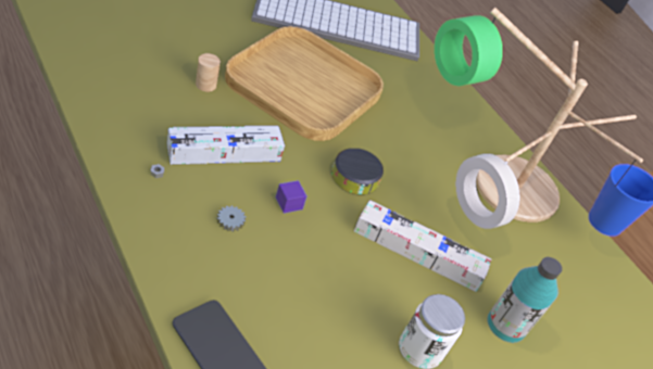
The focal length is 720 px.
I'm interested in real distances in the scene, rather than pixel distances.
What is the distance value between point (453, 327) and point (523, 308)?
0.13 metres

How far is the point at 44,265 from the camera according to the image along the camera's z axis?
6.425ft

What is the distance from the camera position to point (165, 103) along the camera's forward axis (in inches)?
50.04

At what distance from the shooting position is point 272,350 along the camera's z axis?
986mm

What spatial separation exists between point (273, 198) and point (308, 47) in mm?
428

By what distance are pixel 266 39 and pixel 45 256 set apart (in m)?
0.99

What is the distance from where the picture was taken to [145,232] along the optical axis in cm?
107.0

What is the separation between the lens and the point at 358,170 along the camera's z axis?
1215 mm

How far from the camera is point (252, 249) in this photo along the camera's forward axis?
1.10 metres

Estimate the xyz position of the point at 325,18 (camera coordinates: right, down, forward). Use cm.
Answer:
(-0.3, -35.0, 153.4)

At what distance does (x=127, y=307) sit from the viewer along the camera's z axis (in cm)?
193.0

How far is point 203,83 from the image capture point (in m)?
1.30

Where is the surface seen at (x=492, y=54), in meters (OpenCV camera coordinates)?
(0.258, -0.202, 1.137)

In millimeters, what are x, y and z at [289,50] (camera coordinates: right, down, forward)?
(-74, -270, 1454)

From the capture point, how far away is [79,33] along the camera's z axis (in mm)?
1349

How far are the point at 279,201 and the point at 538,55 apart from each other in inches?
18.35

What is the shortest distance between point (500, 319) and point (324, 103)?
0.53 m
